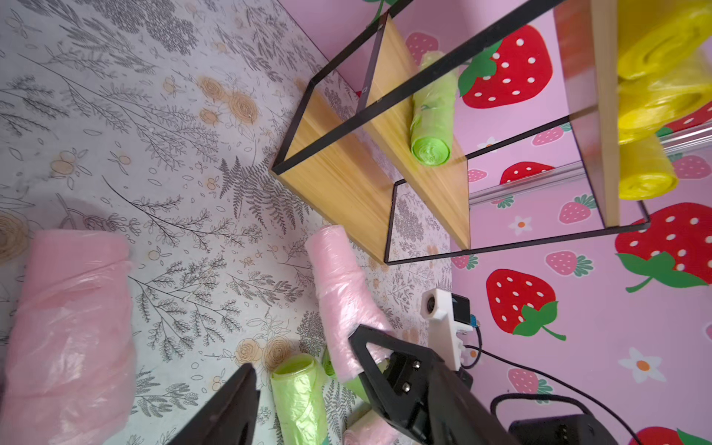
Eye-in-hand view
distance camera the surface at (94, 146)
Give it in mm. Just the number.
223
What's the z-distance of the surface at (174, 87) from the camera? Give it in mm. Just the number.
280
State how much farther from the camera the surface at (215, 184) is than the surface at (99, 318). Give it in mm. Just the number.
119
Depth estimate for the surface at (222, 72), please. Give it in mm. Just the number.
327
